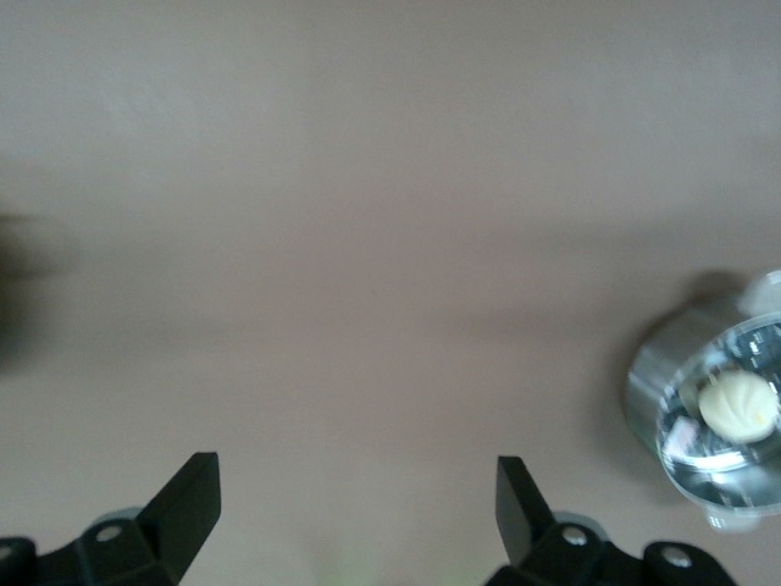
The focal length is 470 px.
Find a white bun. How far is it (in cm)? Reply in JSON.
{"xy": [737, 407], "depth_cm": 53.7}
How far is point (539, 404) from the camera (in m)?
0.58
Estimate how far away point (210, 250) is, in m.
0.52
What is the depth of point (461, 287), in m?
0.54
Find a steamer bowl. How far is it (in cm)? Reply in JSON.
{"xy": [714, 427], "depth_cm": 56.2}
